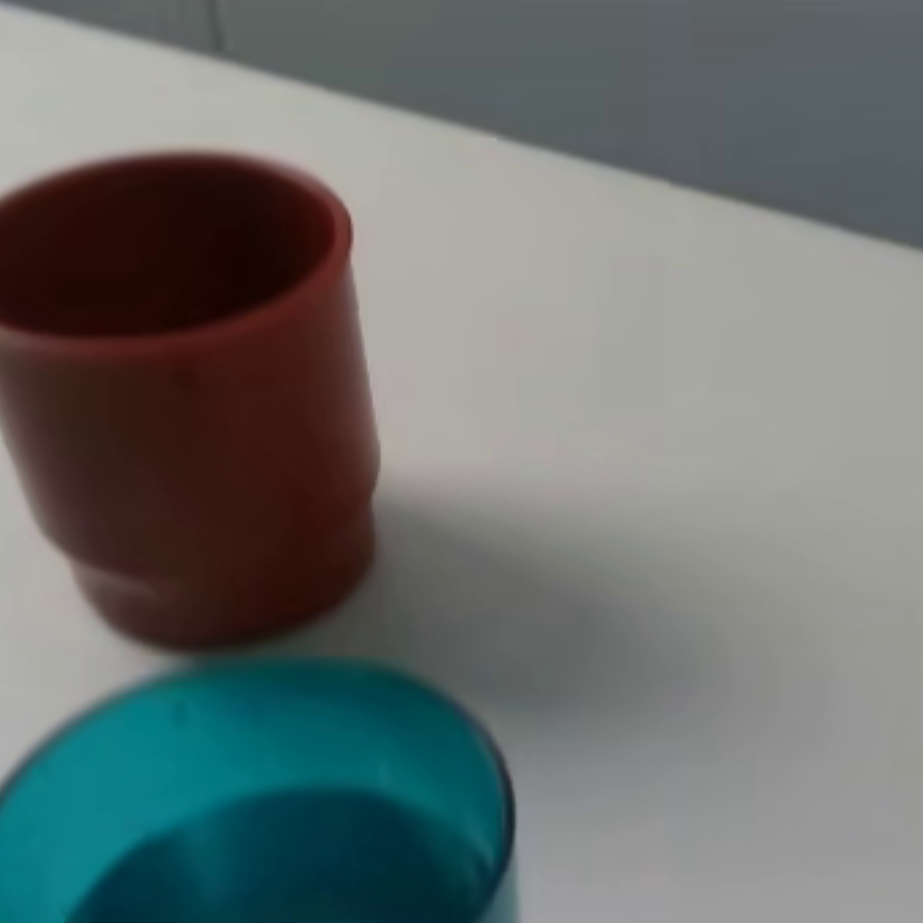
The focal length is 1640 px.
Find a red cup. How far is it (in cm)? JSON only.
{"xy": [171, 381], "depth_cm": 31.3}
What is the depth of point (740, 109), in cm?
62.6
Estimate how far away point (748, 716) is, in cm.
35.3
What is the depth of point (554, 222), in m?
0.497
